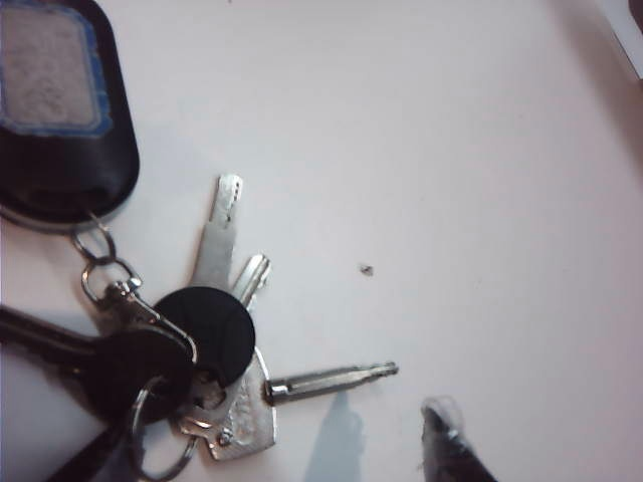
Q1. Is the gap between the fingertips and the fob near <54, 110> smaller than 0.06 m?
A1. nope

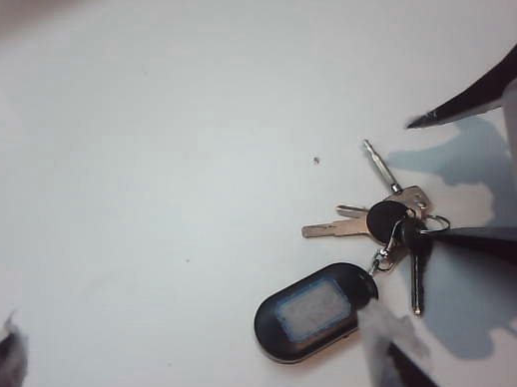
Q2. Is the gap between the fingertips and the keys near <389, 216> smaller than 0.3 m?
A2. yep

